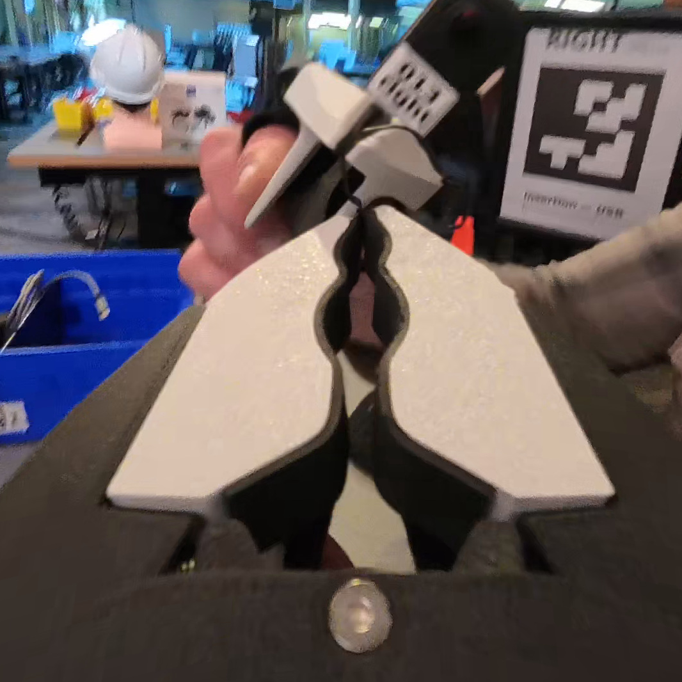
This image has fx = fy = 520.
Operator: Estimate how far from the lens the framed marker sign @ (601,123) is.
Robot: About 62.0 centimeters.
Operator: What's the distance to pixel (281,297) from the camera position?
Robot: I'd say 9.6 centimeters.
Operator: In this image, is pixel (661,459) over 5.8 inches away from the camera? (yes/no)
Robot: No
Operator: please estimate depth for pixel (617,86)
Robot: 59.1 centimeters.
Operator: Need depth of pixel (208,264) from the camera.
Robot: Estimated at 21.8 centimeters.
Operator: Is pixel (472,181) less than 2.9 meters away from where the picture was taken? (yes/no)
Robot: Yes
